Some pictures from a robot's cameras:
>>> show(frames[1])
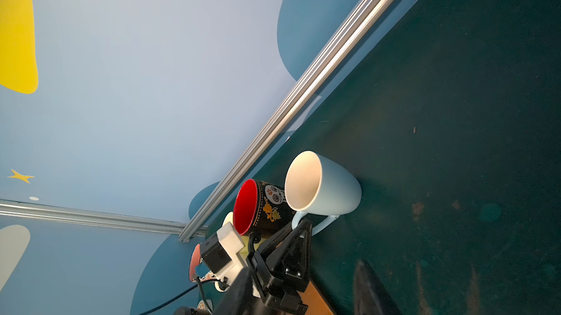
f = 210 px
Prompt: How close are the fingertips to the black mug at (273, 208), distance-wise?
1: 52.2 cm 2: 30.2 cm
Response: 2

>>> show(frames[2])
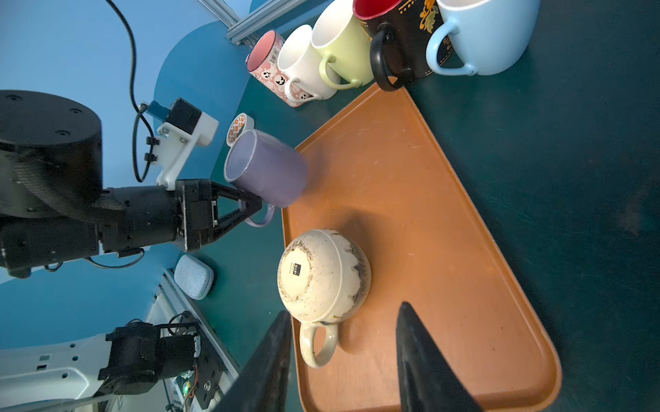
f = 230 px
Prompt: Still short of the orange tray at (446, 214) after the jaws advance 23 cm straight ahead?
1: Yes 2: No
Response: 2

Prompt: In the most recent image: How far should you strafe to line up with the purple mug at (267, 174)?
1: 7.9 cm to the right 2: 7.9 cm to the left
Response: 2

